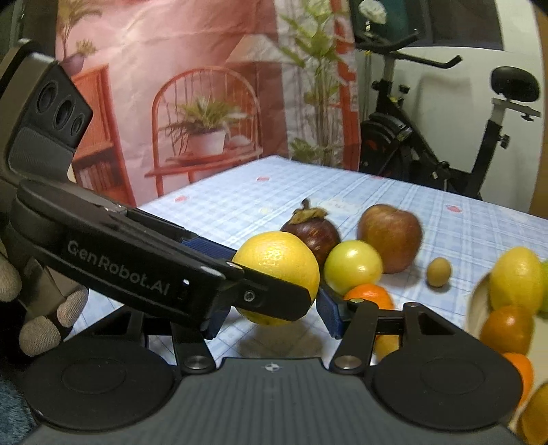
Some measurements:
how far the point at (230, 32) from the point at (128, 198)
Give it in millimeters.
701 millimeters
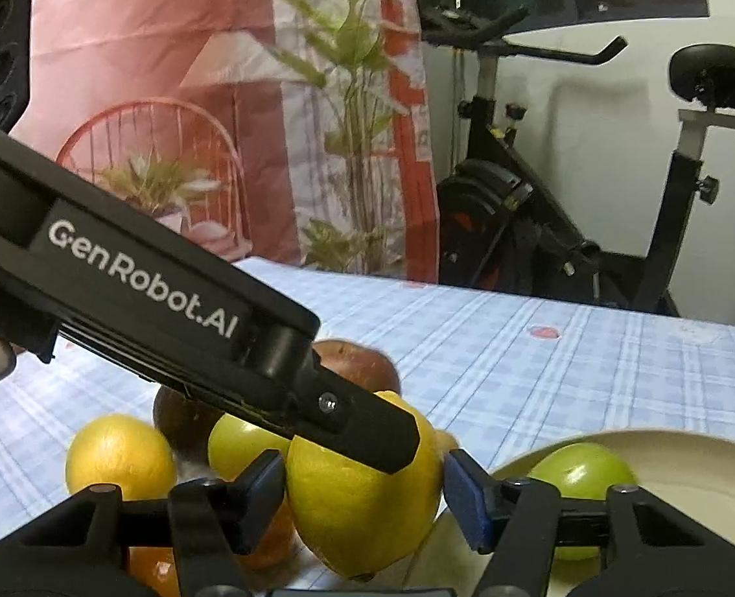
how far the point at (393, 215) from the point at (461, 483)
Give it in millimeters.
1116 millimeters
